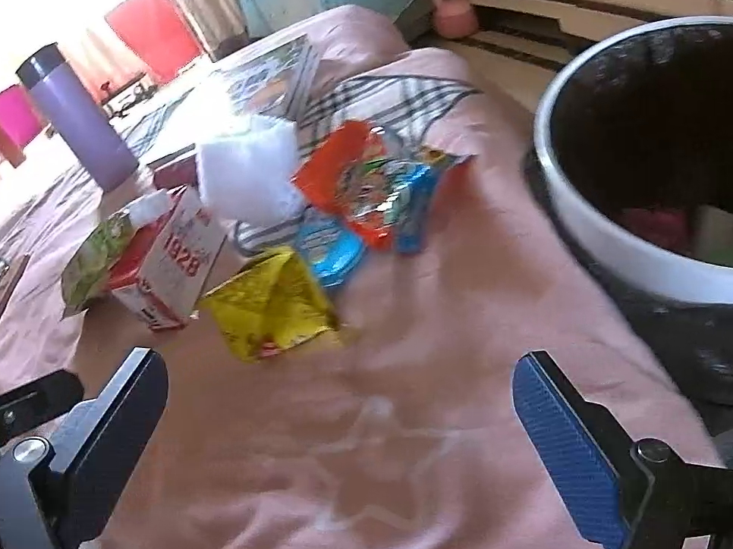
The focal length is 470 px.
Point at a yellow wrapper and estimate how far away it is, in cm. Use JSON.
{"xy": [274, 307], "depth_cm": 17.8}
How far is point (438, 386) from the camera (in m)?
0.153
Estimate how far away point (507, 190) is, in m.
0.197
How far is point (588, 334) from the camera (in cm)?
13.6
